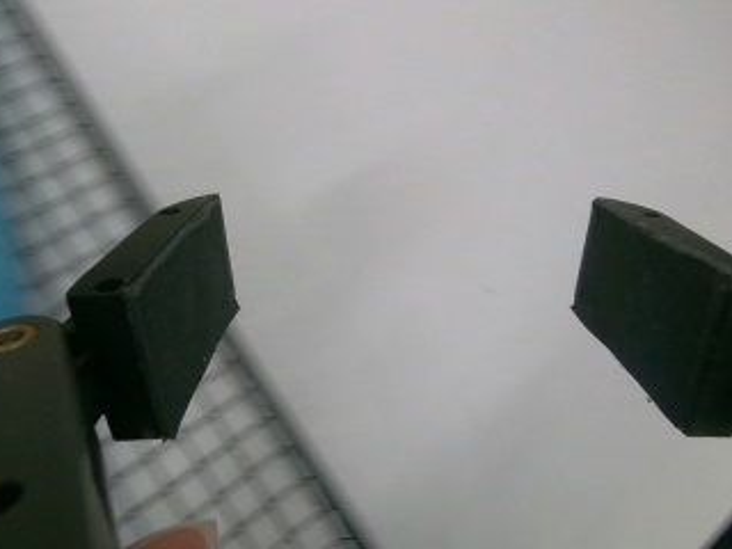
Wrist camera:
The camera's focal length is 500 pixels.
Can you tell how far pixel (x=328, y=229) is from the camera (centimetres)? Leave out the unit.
21.0
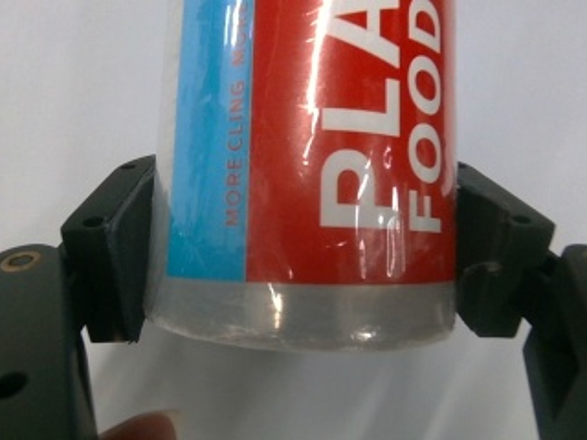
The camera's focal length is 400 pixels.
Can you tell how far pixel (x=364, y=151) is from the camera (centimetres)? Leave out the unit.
7.0
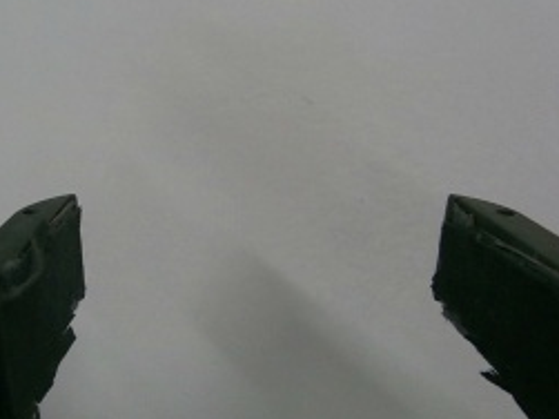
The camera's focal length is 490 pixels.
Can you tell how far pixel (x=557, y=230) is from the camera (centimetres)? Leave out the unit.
17.1
